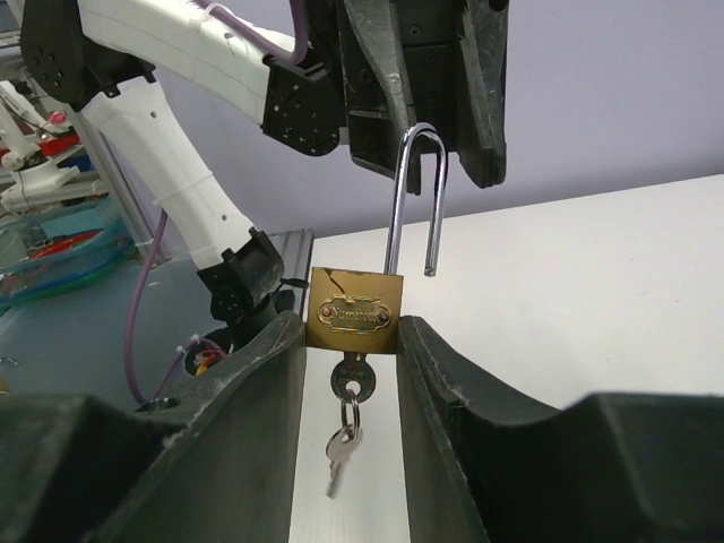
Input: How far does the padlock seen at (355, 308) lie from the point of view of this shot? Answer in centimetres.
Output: Its depth is about 14.0 cm.
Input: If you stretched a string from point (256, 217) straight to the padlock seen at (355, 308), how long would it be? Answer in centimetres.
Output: 70.5 cm or so.
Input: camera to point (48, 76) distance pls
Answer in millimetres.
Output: About 401 mm.
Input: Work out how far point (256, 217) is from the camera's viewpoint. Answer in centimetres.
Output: Roughly 81.2 cm from the viewpoint.
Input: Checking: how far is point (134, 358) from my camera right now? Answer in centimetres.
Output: 60.8 cm.
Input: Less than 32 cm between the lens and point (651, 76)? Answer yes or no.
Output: No
